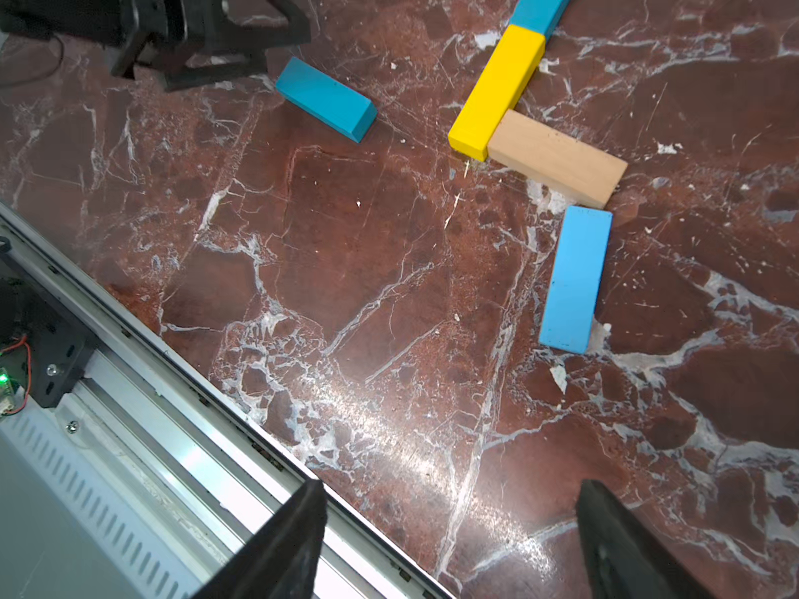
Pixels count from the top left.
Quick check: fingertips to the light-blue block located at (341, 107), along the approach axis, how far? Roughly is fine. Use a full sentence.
Only counting the approach direction, the light-blue block located at (341, 107) is forward of the fingertip plane by 9 inches.

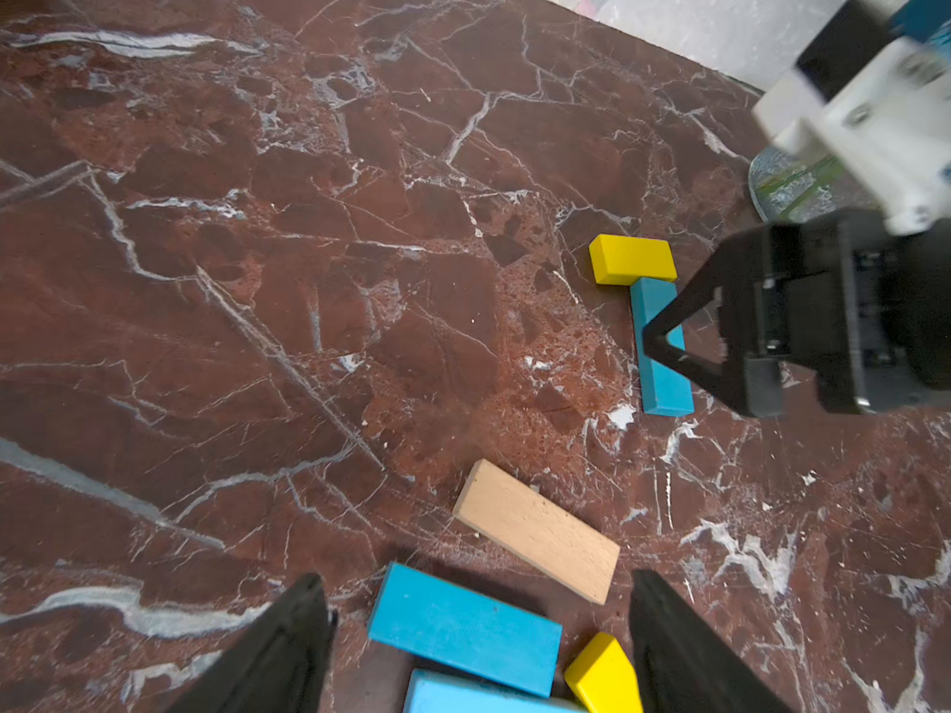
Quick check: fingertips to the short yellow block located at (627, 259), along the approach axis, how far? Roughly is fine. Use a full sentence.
Only counting the approach direction, the short yellow block located at (627, 259) is forward of the fingertip plane by 9 inches.

